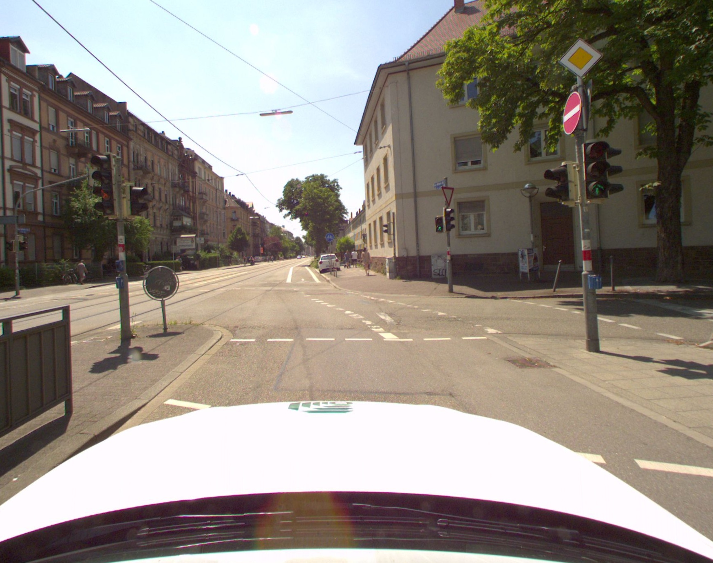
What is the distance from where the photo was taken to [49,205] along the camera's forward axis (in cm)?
3002

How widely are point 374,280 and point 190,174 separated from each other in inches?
2250

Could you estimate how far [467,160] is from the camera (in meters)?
18.6

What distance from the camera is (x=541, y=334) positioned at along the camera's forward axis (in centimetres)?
749

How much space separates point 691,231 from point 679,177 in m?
4.05

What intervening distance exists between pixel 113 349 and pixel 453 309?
763cm

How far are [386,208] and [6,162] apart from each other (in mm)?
27118

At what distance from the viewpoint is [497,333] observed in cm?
770

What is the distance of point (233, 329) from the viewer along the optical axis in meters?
7.97

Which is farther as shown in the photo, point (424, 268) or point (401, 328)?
point (424, 268)

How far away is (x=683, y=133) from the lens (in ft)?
41.5

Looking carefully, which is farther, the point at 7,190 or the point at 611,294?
the point at 7,190

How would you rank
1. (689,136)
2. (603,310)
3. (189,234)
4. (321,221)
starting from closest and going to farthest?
(603,310), (689,136), (321,221), (189,234)

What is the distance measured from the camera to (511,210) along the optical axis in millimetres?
18070

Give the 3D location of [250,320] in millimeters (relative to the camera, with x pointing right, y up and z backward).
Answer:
(-2464, -879, -8958)

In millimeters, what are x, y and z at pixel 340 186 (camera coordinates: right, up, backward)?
(-2629, 14136, -58926)

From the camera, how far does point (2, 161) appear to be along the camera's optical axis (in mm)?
24841

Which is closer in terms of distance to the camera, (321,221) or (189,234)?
(321,221)

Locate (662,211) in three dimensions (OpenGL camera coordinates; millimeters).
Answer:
(9343, 2196, -13178)

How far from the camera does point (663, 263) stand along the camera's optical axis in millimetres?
13430

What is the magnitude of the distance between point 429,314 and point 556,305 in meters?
3.29

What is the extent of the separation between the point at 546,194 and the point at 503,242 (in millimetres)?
12658

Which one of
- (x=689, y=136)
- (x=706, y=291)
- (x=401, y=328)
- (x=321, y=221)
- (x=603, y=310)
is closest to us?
(x=401, y=328)
